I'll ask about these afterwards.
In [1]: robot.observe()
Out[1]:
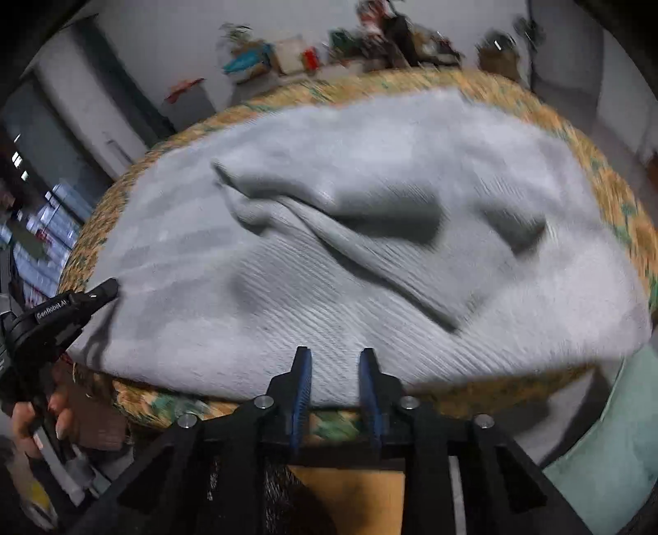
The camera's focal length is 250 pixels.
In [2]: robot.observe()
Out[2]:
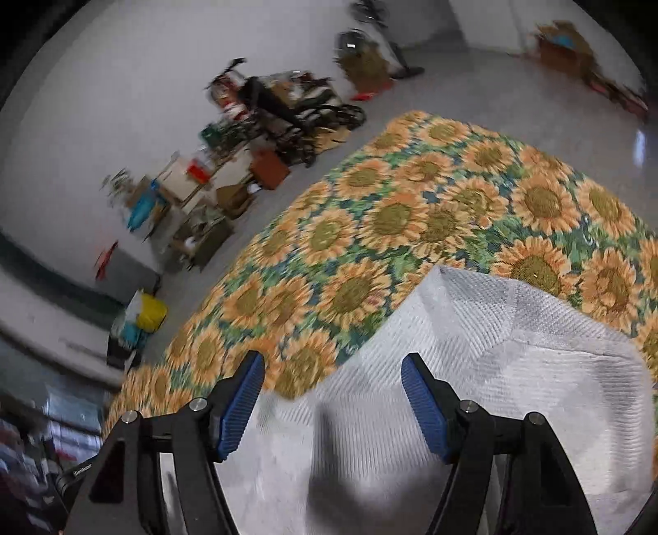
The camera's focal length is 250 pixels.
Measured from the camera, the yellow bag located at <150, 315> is 72.6 inches away.
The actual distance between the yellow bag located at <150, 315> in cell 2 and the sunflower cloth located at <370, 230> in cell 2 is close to 91.2 inches.
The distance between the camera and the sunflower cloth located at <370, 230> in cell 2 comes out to 9.5 inches.
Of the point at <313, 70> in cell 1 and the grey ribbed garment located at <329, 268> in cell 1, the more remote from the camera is the point at <313, 70> in cell 1.
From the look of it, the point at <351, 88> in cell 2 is 74.7 inches from the camera.
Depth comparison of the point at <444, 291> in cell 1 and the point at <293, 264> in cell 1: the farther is the point at <293, 264> in cell 1.
